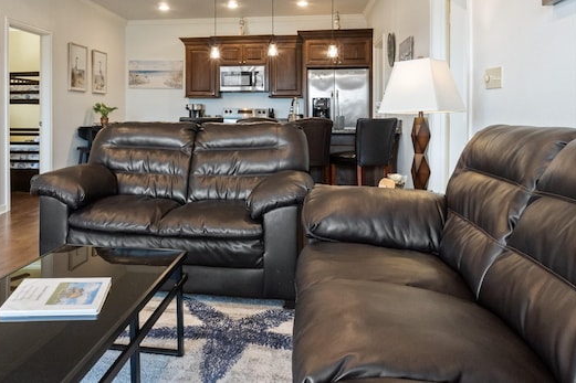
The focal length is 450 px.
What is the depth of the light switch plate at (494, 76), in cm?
247.9
